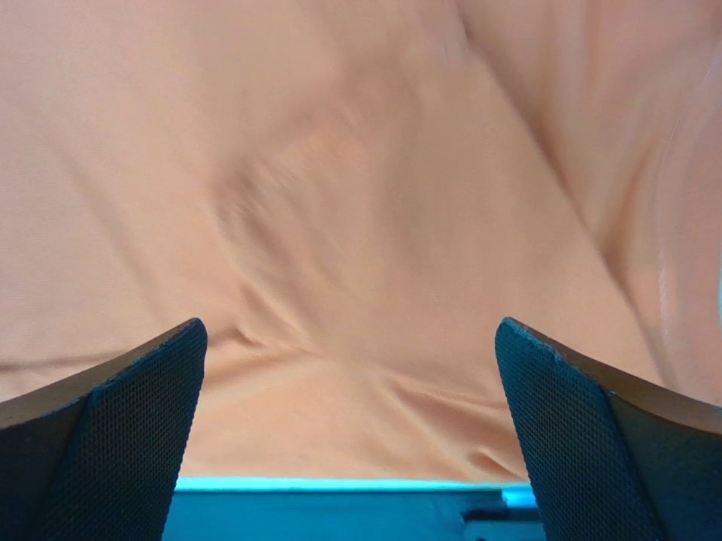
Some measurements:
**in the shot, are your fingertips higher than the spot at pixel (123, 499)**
Yes.

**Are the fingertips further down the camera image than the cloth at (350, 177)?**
Yes.

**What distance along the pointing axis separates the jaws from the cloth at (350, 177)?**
The cloth at (350, 177): 4.0 inches.

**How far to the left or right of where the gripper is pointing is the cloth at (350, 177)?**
About 0.1 inches to the left.

